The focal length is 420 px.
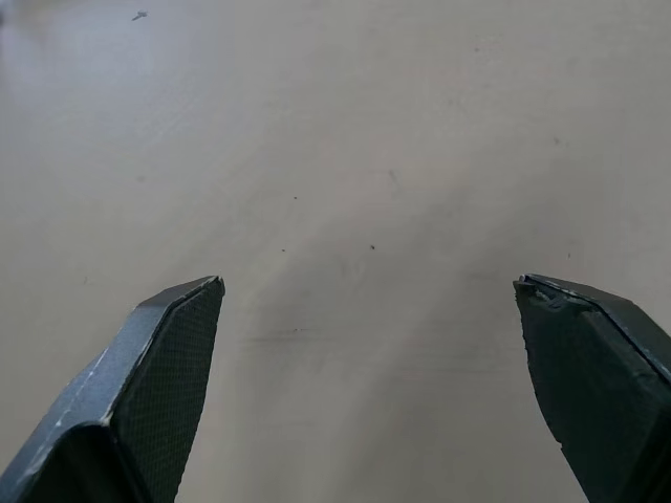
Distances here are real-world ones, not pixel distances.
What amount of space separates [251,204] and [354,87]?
0.229 feet

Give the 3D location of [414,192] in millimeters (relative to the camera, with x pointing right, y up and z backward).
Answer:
(30, 21, -145)

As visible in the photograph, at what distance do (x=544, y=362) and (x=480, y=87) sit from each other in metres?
0.121

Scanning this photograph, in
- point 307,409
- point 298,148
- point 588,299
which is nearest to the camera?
point 588,299

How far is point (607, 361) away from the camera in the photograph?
0.218 feet

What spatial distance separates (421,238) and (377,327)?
3.3cm

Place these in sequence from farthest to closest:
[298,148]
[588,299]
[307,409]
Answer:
[298,148], [307,409], [588,299]

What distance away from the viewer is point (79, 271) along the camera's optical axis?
0.150 meters

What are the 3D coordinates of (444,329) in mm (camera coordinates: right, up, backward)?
(32, -22, -116)

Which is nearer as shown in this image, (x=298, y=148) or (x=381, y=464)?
(x=381, y=464)

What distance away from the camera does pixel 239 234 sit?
14.8 centimetres

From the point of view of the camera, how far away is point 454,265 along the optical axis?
12.7 cm

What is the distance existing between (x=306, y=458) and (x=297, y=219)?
0.077 metres

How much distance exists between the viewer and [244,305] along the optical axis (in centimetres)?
13.3

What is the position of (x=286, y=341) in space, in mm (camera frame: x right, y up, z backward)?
(-13, -27, -125)

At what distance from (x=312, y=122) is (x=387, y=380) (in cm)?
10.7

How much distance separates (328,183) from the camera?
15.3cm

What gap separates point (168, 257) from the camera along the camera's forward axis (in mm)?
147

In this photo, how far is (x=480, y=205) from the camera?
13.7 centimetres

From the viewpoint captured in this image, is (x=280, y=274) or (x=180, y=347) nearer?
(x=180, y=347)

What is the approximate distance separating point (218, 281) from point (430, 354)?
0.060m

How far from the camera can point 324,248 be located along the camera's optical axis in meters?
0.140

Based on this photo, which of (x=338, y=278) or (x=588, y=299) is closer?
(x=588, y=299)
